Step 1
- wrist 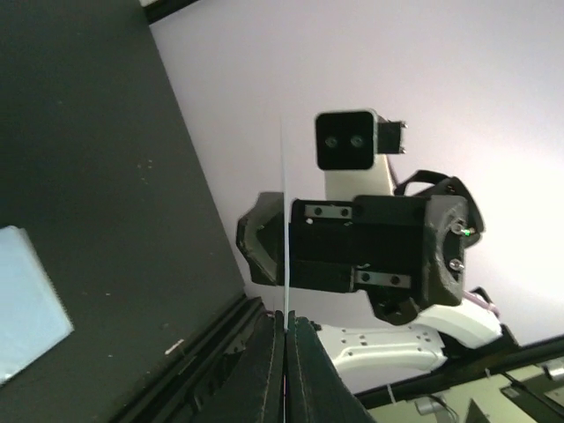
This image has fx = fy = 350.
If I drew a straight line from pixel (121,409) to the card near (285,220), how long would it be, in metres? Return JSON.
{"value_m": 0.251}
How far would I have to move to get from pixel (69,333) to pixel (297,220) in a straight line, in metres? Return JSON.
{"value_m": 0.218}
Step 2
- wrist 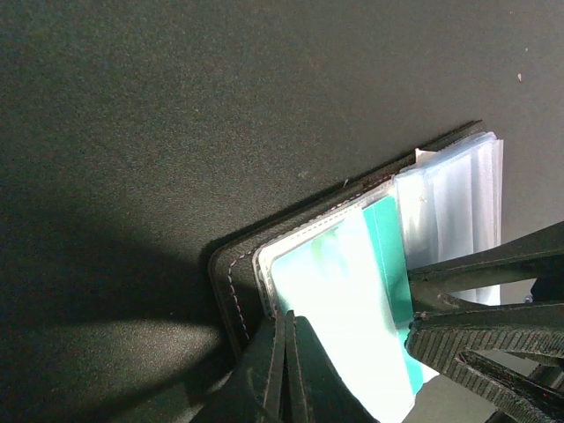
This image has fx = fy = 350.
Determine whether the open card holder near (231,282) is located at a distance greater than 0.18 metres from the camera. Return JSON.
{"value": false}
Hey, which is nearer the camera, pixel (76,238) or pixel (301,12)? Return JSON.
{"value": "pixel (76,238)"}
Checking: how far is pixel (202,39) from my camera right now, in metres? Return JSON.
{"value_m": 0.078}
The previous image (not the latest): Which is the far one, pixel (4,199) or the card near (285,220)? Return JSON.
{"value": "pixel (4,199)"}
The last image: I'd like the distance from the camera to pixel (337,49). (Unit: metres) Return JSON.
{"value_m": 0.106}
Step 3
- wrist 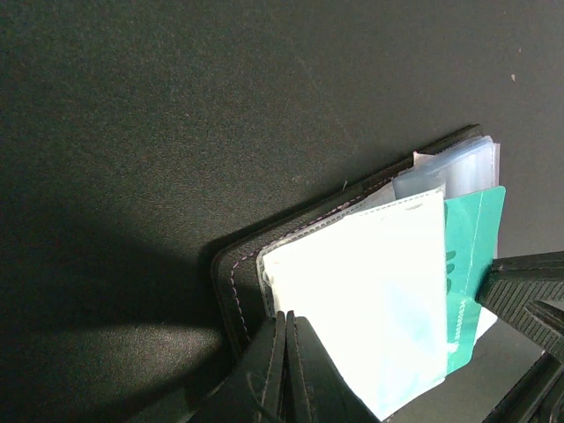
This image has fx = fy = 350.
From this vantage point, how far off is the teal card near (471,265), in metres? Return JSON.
{"value_m": 0.128}
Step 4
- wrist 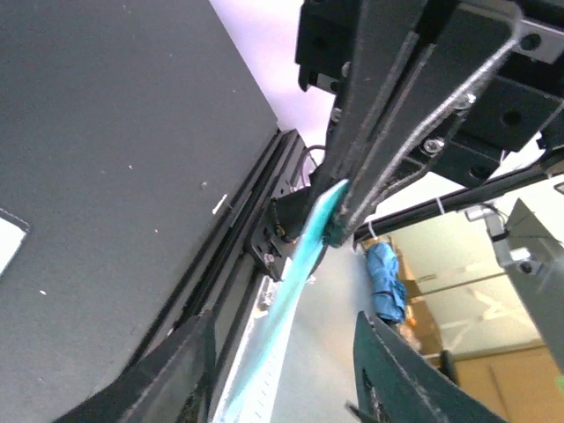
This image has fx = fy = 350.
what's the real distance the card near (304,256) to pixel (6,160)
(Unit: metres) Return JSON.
{"value_m": 0.220}
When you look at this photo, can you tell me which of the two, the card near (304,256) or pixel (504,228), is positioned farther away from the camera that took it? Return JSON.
{"value": "pixel (504,228)"}
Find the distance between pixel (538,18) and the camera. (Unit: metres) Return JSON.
{"value_m": 0.112}
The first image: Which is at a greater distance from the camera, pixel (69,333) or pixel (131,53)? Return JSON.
{"value": "pixel (131,53)"}
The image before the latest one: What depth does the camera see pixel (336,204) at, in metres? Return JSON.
{"value_m": 0.108}
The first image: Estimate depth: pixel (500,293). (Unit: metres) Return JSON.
{"value_m": 0.728}
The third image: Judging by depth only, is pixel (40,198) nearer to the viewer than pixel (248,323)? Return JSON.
{"value": true}
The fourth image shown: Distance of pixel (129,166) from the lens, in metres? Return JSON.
{"value_m": 0.303}
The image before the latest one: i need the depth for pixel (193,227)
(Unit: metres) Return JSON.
{"value_m": 0.081}
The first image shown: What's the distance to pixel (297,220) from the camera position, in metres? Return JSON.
{"value_m": 0.261}
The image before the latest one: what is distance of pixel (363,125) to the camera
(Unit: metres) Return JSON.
{"value_m": 0.116}
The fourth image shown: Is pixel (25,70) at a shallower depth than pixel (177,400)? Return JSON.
{"value": false}
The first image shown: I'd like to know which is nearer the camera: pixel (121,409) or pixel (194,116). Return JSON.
{"value": "pixel (121,409)"}
